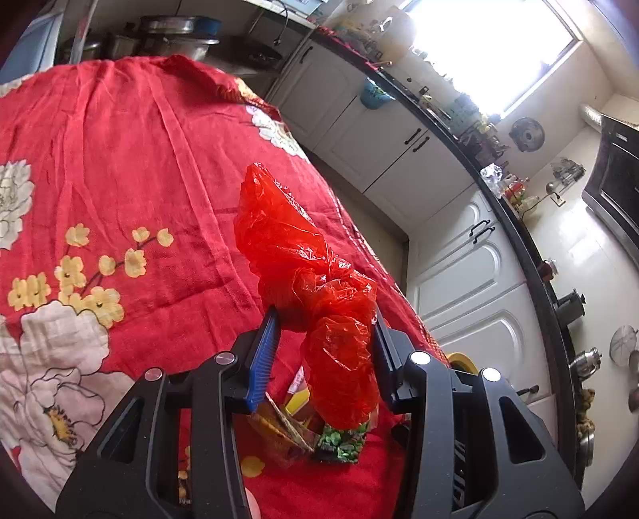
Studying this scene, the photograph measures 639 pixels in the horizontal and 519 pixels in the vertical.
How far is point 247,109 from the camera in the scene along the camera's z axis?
342 mm

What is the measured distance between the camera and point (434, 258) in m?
1.164

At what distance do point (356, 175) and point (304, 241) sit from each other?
4.688 ft

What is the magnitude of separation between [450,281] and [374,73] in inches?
43.13

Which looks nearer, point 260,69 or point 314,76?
point 260,69

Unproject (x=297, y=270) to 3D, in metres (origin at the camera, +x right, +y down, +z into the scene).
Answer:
(-0.010, 0.007, 0.110)

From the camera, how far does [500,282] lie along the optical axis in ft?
2.257

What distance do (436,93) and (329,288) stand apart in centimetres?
191.5

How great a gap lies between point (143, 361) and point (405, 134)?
141.1 centimetres

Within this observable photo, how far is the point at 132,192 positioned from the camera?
0.537ft

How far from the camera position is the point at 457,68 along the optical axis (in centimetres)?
120.5

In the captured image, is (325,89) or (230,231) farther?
(325,89)

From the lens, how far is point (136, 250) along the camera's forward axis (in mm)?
148

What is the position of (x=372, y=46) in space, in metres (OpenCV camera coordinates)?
(0.353, -1.390, 1.182)

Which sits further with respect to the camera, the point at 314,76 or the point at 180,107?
the point at 314,76

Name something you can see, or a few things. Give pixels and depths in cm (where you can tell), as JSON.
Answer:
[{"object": "crumpled red plastic bag", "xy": [319, 287], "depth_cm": 10.4}, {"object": "red flowered tablecloth", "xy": [119, 139]}]

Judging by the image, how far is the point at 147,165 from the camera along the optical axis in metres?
0.185

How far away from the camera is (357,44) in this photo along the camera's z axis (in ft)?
3.894
